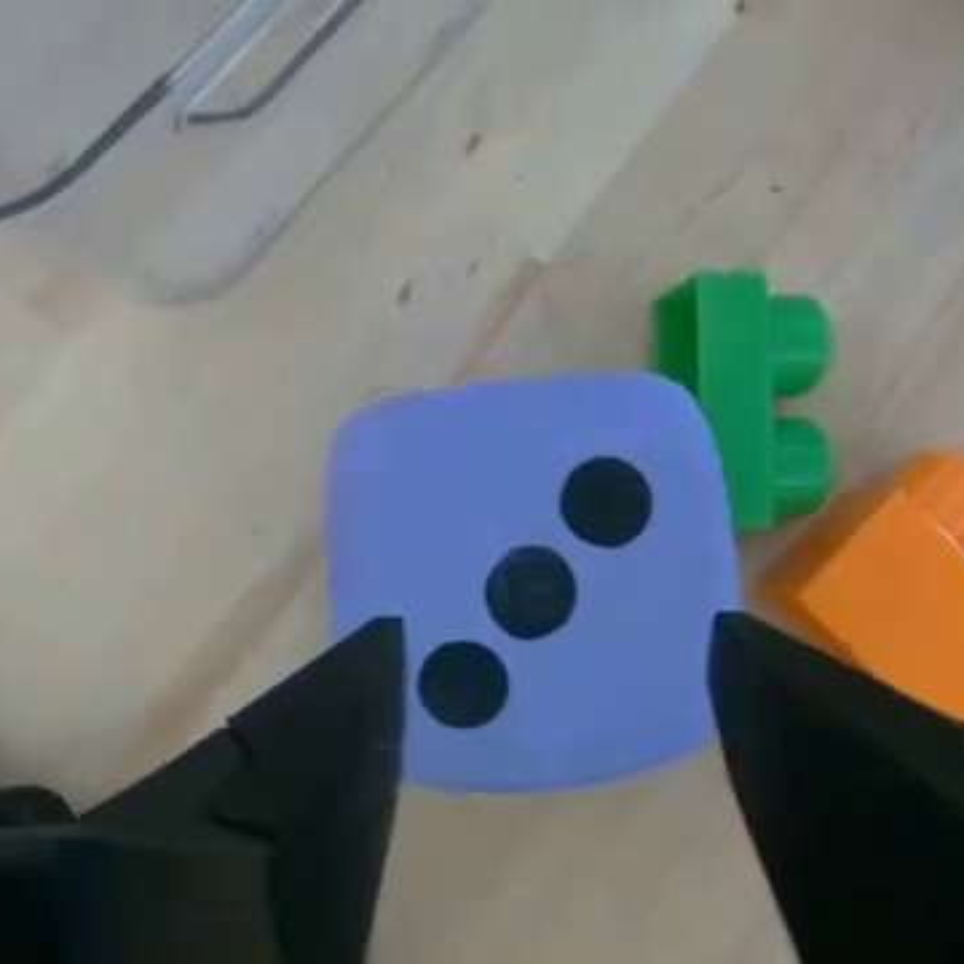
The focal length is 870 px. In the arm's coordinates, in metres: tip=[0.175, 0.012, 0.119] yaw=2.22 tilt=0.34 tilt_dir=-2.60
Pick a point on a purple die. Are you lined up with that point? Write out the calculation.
Purple die: pixel (528, 494)
Going straight down, the gripper lands at: (519, 593)
Gap right in the picture ≈ 0.003 m
Gap up in the picture ≈ 0.018 m
Picture right, in the arm's axes = (cos(yaw), sin(yaw)) = (cos(2.22), sin(2.22)) = (-0.605, 0.797)
Picture up, in the arm's axes = (-sin(yaw), cos(yaw)) = (-0.797, -0.605)
Move = gap right × picture right + gap up × picture up = 0.003 × (-0.605, 0.797) + 0.018 × (-0.797, -0.605) = (-0.016, -0.008) m
Target = tip + move = (0.175, 0.012) + (-0.016, -0.008) = (0.159, 0.004) m
Distance to move = √((-0.016)² + (-0.008)²) = 0.018 m
Lined up (within 0.02 m)? 0.018 < 0.02, so yes
